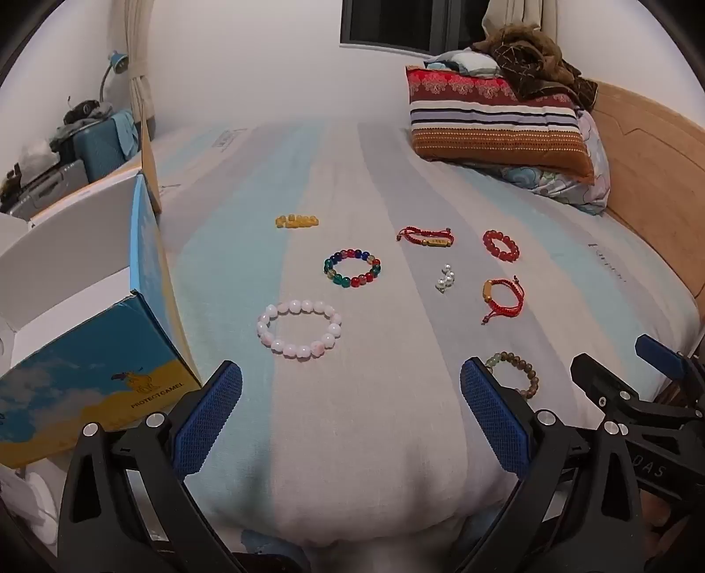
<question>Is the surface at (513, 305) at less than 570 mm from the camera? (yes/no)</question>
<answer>Yes</answer>
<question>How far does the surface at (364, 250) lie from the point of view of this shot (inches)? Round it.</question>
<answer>13 in</answer>
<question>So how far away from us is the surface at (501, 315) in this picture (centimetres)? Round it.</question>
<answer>27 cm</answer>
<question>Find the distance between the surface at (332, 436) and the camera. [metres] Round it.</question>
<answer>0.17 m</answer>
